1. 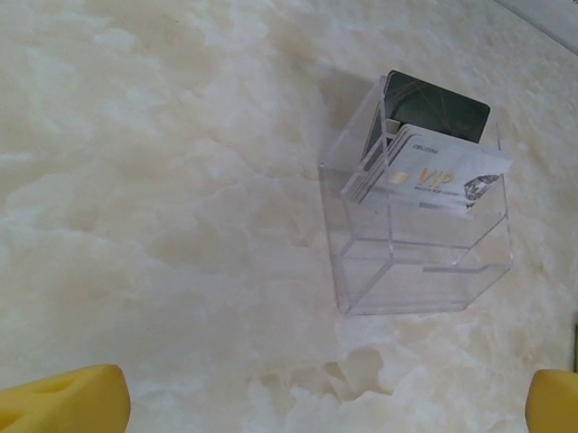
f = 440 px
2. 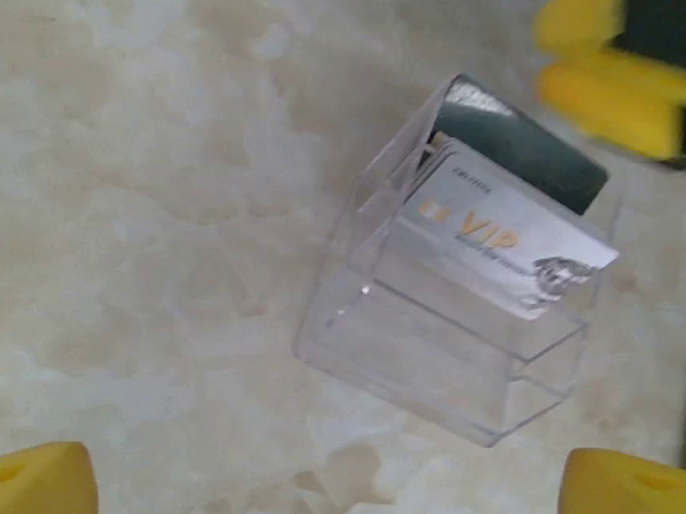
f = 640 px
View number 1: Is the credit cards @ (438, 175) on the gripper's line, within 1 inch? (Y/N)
N
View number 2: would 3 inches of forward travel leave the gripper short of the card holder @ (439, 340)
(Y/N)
Y
